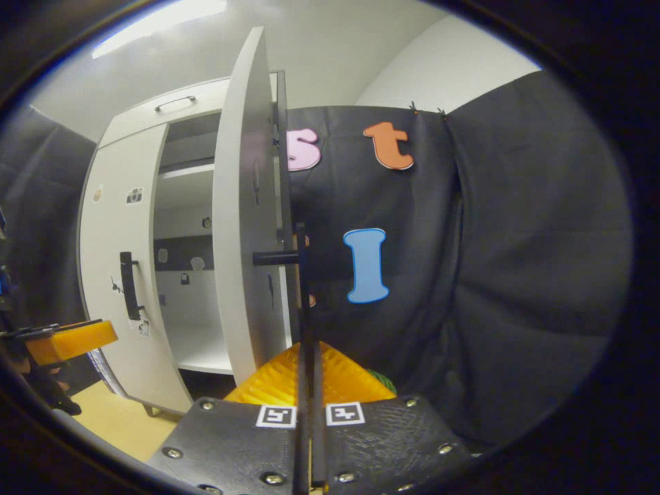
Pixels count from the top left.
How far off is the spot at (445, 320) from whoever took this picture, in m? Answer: approximately 0.862 m
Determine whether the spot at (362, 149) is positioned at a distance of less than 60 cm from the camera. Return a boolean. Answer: false
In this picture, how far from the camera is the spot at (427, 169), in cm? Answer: approximately 84.5 cm
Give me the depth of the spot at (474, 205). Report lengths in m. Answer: approximately 0.761 m
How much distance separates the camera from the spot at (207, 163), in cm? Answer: approximately 57.2 cm
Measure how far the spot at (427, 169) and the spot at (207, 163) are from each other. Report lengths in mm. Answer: approximately 861 mm
